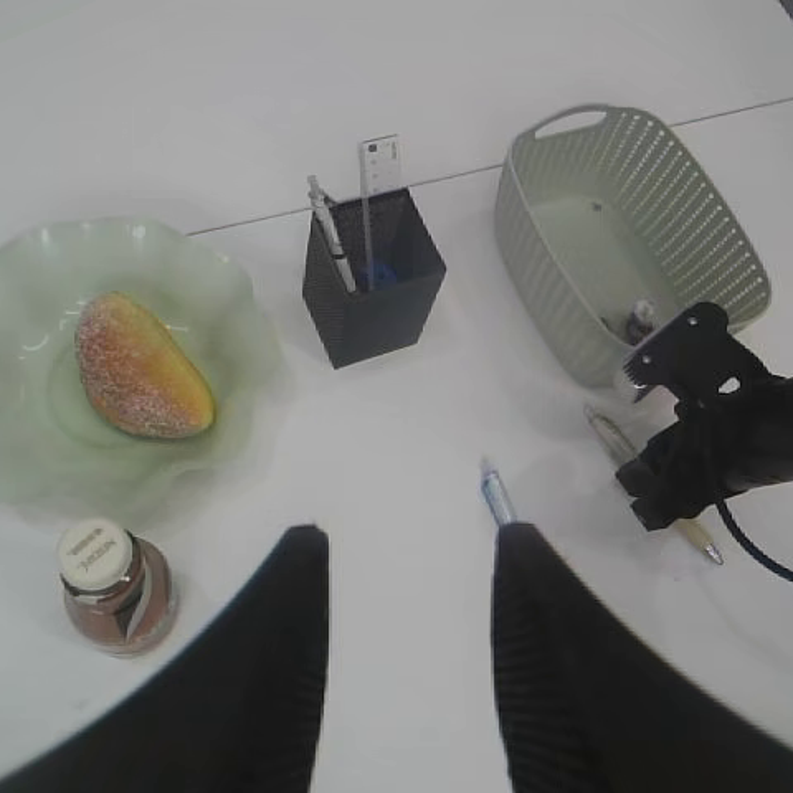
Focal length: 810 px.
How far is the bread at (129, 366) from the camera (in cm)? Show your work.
True size ≈ 10.9 cm
Edge pixels: (85, 307), (181, 436)
Size in the image = √((181 − 85)² + (436 − 307)²) = 161 px
Distance from the camera = focal length × true size ÷ size in the image = 810 × 10.9 ÷ 161 = 54.8 cm
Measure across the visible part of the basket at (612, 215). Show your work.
True size ≈ 17.9 cm
Edge pixels: (517, 290), (714, 186)
Size in the image = √((714 − 517)² + (290 − 186)²) = 223 px
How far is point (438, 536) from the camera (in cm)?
58.3
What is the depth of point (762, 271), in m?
0.62
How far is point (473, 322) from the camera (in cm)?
67.0
